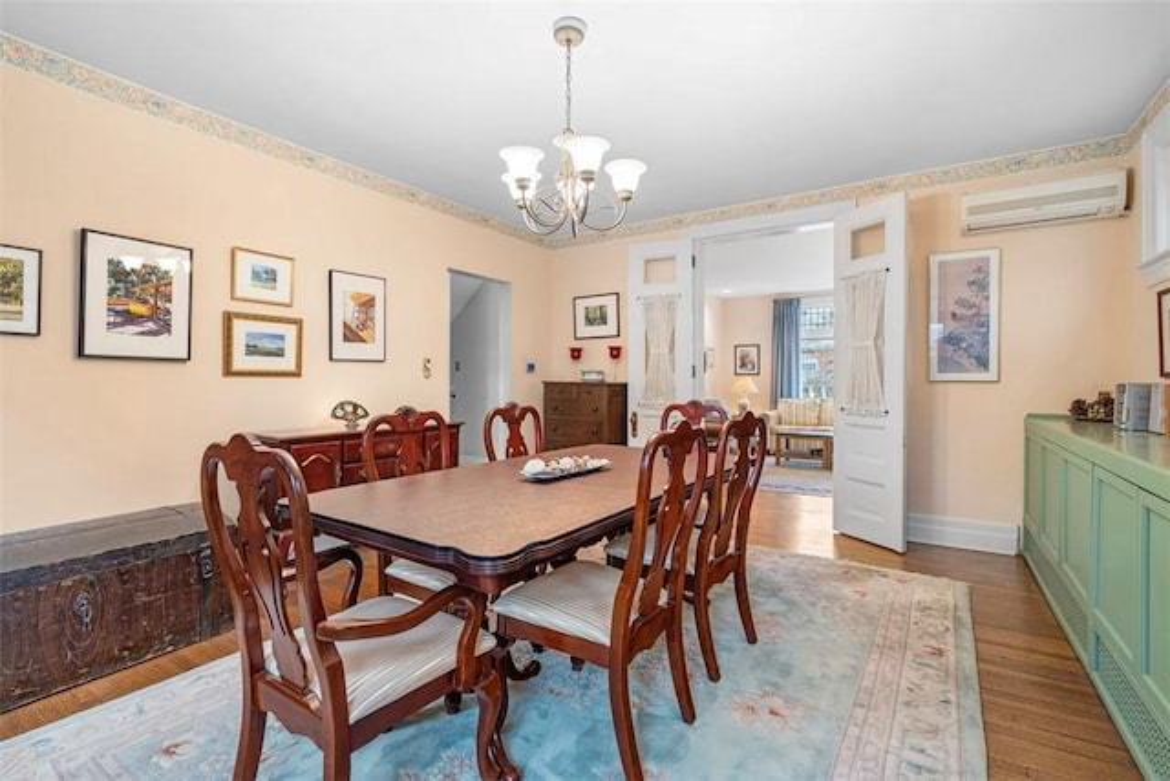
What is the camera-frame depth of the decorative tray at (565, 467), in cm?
226.8
